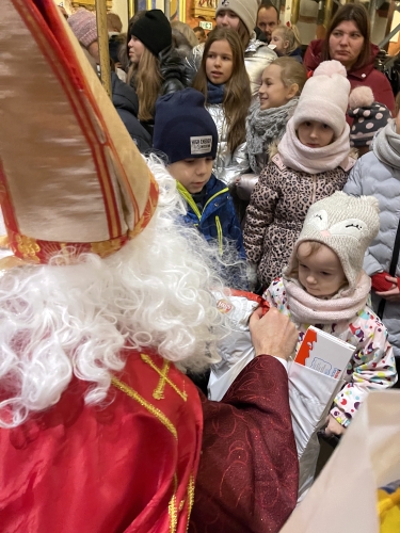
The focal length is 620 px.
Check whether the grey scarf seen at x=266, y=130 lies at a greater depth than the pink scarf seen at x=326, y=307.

Yes

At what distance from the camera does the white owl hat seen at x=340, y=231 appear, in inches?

The camera is 61.1 in from the white owl hat seen at x=340, y=231.

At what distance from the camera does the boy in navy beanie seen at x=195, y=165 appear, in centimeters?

The boy in navy beanie seen at x=195, y=165 sits about 176.2 cm away.

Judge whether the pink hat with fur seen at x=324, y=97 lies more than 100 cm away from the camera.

Yes

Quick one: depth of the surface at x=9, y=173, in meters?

0.975 m.

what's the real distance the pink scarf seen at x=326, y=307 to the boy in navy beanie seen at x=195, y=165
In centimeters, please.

The distance is about 54.8 cm.

